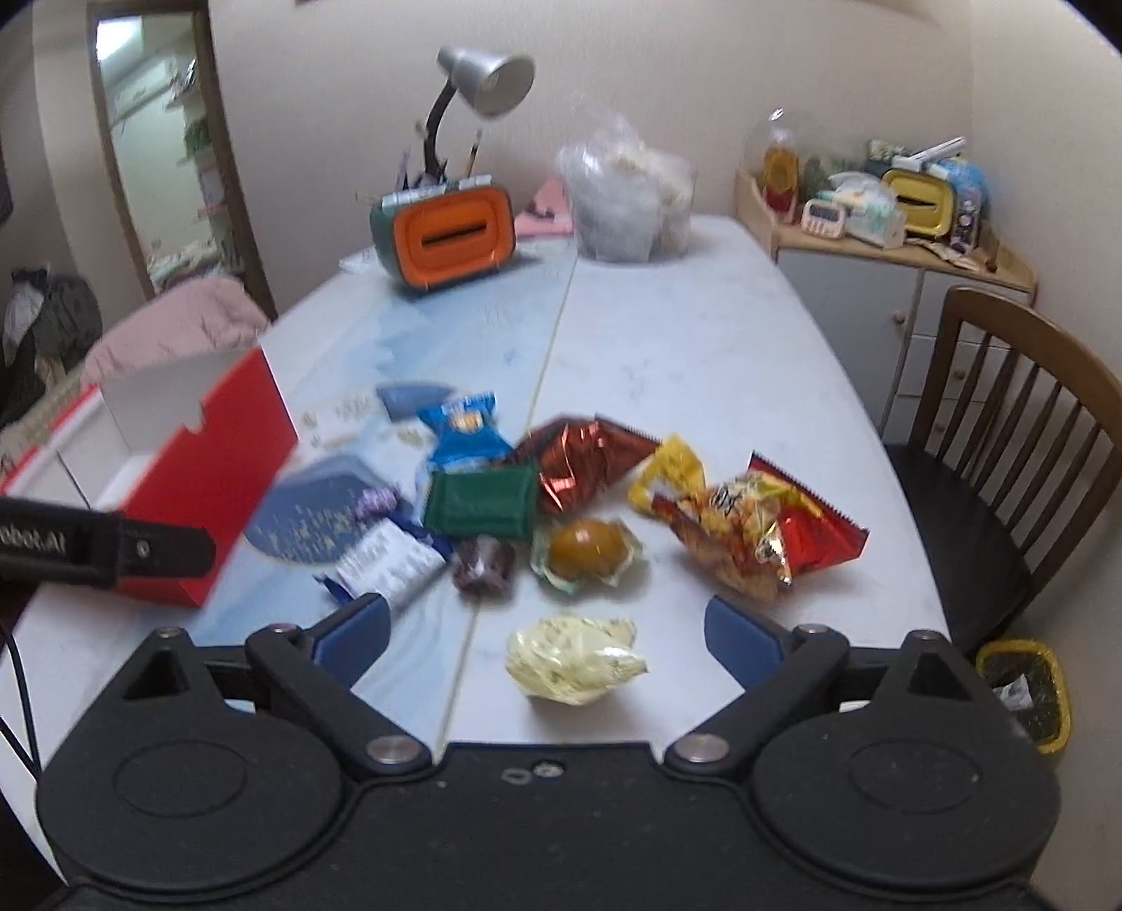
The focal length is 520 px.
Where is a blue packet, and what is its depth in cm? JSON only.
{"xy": [465, 432], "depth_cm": 38.8}
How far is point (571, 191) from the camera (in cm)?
71.8
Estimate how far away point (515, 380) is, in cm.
50.3
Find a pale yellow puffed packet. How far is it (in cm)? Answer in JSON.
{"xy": [566, 659], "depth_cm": 22.0}
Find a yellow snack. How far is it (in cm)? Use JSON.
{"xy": [675, 472], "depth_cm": 32.5}
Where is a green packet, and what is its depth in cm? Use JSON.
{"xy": [492, 501], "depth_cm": 32.6}
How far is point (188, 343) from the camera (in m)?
0.947
